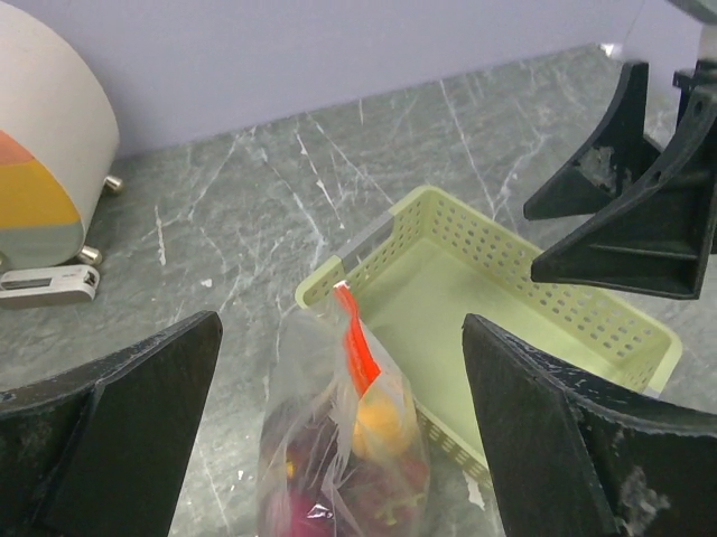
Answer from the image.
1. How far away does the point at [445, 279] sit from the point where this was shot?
Looks like 20 inches.
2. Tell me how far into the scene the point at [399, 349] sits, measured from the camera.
Around 18 inches.
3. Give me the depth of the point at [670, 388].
Roughly 17 inches from the viewpoint.
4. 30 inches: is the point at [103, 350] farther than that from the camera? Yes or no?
No.
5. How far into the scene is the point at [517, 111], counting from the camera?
About 28 inches.
